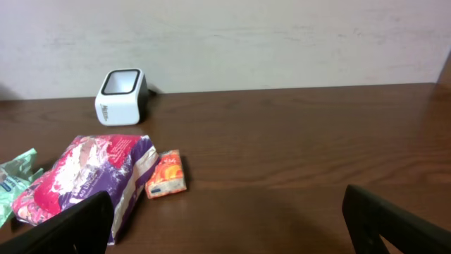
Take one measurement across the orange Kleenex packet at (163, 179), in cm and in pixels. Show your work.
Physical size ≈ 4.6 cm
Edge pixels: (160, 161), (167, 194)
Size in pixels = √((167 − 160)² + (194 − 161)²) = 34 px
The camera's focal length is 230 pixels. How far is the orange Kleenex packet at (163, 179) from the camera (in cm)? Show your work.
Depth = focal length × physical size ÷ size in pixels = 230 × 4.6 ÷ 34 = 31.1 cm
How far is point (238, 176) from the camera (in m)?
0.339
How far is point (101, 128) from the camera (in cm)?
47.8
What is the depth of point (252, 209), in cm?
28.6
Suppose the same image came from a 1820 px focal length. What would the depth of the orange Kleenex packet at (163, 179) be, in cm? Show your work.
Depth = focal length × physical size ÷ size in pixels = 1820 × 4.6 ÷ 34 = 246.2 cm
